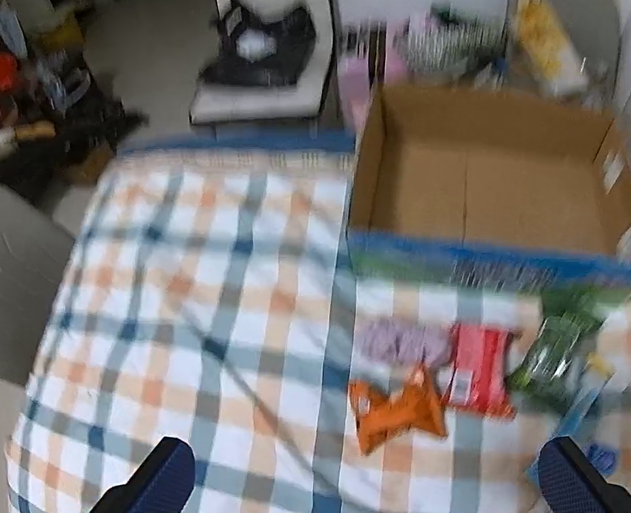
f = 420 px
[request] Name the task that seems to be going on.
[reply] Probably packing small items into a box
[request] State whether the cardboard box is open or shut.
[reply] Open
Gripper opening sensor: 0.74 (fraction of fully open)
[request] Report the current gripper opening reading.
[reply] The gripper opening reads 0.74 of fully open.
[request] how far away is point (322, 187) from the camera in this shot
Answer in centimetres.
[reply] 60.5 cm
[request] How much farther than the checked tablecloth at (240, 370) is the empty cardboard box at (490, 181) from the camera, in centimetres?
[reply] 7.7 cm
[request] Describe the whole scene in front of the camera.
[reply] A table covered with a white, blue and orange checked cloth holds a cardboard box and several small items, including an orange packet, a red packet, a greyish-purple bundle and a green wrapper. Two dark gripper fingertips show at the bottom edge. Behind the table are a light-coloured chair with a black bag on it and assorted clutter.
